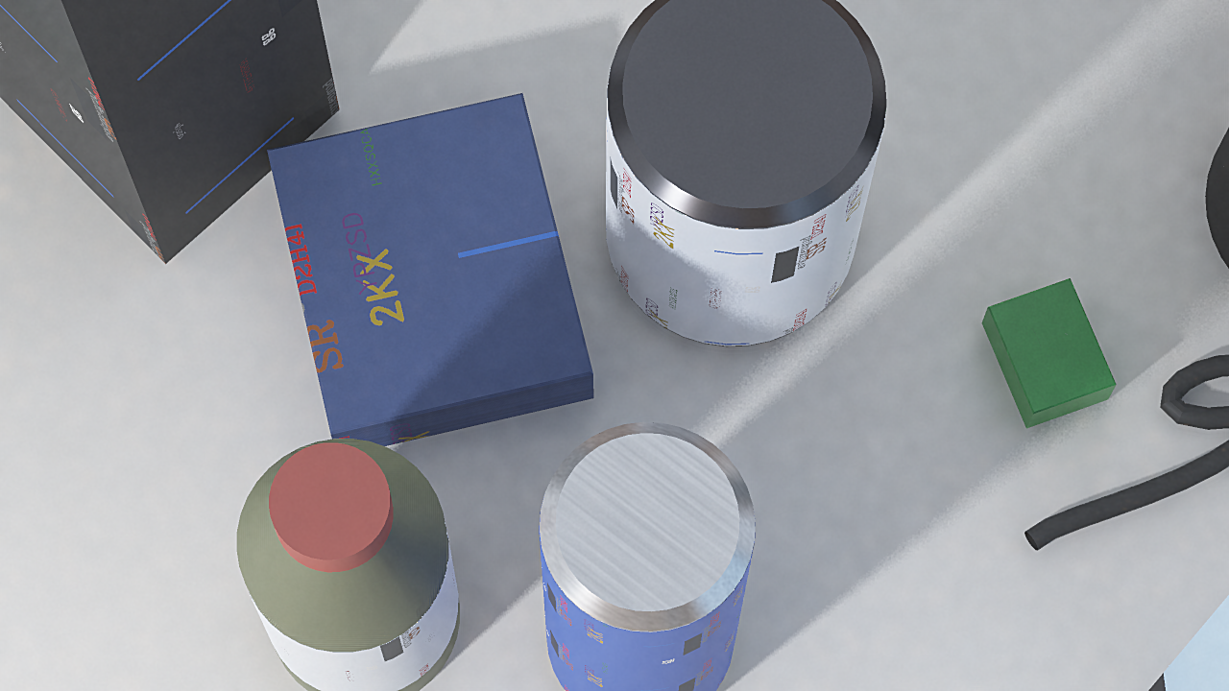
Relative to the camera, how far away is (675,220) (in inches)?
32.69

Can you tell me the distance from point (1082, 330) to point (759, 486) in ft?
0.34

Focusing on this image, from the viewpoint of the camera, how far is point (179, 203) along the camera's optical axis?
2.956 feet

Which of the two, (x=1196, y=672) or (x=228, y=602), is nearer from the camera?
(x=1196, y=672)

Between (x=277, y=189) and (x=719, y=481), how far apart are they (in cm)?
20.2

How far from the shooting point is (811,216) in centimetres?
82.4

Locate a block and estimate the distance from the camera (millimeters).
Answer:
(1048, 353), 906 millimeters

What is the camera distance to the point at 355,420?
2.915 ft

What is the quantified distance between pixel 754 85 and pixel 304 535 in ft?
0.56

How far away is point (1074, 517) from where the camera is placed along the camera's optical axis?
90.1 centimetres

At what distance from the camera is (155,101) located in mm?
833

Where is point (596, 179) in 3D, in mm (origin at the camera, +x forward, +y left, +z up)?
(938, 5, 49)

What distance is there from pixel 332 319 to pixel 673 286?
0.10 m

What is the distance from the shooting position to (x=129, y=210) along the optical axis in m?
0.91

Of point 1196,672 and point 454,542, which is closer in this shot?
point 1196,672

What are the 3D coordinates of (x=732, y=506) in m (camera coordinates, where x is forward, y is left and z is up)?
(0.769, -0.029, -0.039)

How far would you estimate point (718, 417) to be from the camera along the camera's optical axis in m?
0.92
